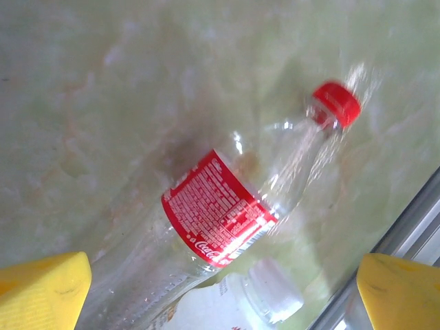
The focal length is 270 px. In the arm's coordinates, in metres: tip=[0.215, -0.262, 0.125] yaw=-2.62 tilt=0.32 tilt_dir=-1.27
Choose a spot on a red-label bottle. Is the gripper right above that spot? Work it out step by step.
Red-label bottle: pixel (219, 208)
Going straight down, the gripper lands at: (217, 201)
Error right in the image: about 0.001 m
Error up in the image: about -0.004 m
Image right, in the arm's axes = (cos(yaw), sin(yaw)) = (cos(-2.62), sin(-2.62)) = (-0.867, -0.498)
Image up, in the arm's axes = (-sin(yaw), cos(yaw)) = (0.498, -0.867)
Move = error right * image right + error up * image up = 0.001 * (-0.867, -0.498) + (-0.004) * (0.498, -0.867) = (-0.003, 0.003) m
Target = tip + move = (0.215, -0.262) + (-0.003, 0.003) = (0.212, -0.259) m
Length of the move = sqrt((-0.003)^2 + 0.003^2) = 0.004 m
Lined up (within 0.02 m)? 0.004 < 0.02, so yes
